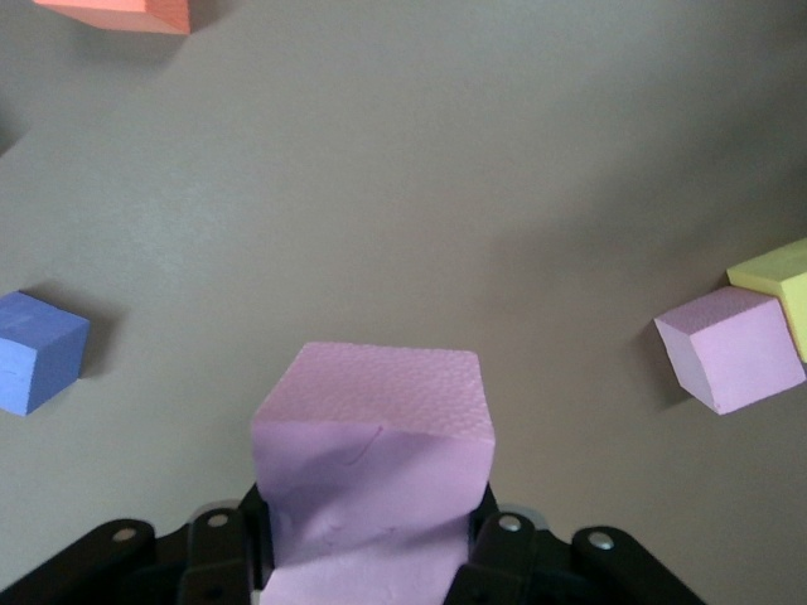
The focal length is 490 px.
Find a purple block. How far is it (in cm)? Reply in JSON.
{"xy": [729, 345], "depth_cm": 32.5}
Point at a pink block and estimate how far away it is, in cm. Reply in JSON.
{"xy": [373, 435], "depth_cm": 12.4}
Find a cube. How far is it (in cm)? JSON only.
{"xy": [43, 339], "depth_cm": 35.3}
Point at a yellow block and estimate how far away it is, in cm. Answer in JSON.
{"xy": [777, 274], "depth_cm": 32.4}
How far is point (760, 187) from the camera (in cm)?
34.9
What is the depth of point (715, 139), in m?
0.340
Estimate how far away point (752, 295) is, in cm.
33.6
